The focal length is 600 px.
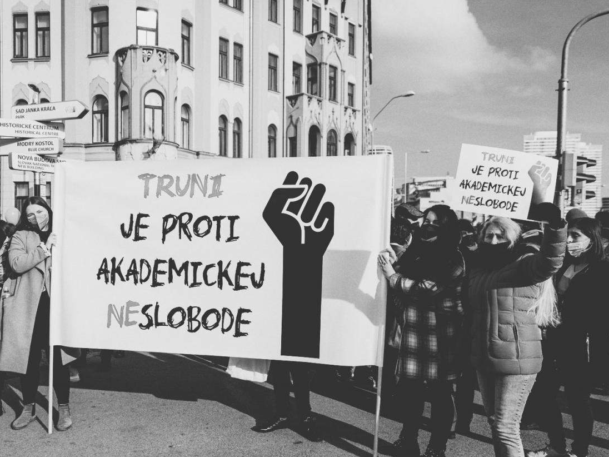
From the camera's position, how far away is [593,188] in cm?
1119

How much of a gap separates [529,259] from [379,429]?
2.43 m

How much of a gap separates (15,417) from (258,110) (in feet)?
81.1

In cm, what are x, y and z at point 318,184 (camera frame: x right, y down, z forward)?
(9, -31, 440)

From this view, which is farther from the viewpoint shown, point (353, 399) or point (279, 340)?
point (353, 399)

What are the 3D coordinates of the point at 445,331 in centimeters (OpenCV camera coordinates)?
(98, 71, 425)

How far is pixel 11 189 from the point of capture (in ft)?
79.3

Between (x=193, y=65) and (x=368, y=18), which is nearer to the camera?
(x=193, y=65)

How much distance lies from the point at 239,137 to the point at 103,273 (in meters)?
24.0

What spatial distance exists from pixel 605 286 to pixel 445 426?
61.1 inches

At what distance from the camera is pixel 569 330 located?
4427 mm

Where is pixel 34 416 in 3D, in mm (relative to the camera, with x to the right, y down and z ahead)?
(-2337, 1625, 5028)

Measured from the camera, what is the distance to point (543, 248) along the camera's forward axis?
10.5ft

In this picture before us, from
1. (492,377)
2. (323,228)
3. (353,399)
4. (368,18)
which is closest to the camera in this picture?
(492,377)

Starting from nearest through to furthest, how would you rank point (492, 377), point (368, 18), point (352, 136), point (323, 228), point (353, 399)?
point (492, 377) → point (323, 228) → point (353, 399) → point (352, 136) → point (368, 18)

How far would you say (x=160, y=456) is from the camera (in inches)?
168

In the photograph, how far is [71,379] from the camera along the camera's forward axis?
21.2 feet

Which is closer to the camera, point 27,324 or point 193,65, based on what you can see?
point 27,324

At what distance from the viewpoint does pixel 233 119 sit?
27421mm

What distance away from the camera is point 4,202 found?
23964mm

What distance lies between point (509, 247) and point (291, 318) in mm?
1648

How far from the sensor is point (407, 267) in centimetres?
427

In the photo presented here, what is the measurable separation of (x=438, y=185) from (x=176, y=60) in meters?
45.6
